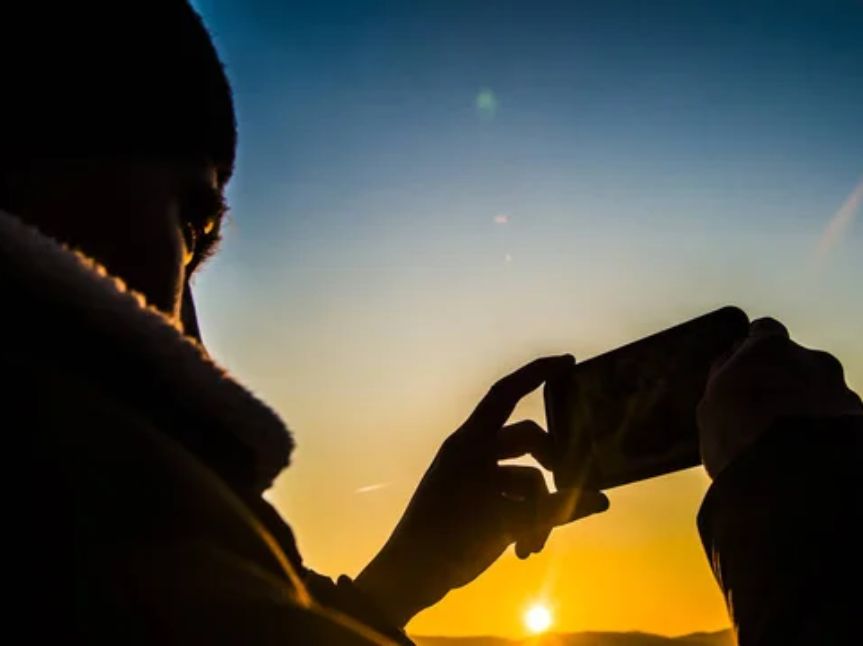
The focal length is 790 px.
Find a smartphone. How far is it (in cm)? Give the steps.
Location: (637, 404)
Edges: (553, 478), (743, 313)
Apparent span = sqrt((743 - 553)^2 + (478 - 313)^2) = 252 px
Actual span: about 14.5 cm
Depth = focal length * actual span / apparent span = 790 * 14.5 / 252 = 45.5 cm
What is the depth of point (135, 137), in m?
0.328
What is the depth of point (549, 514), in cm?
50.4
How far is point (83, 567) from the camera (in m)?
0.193
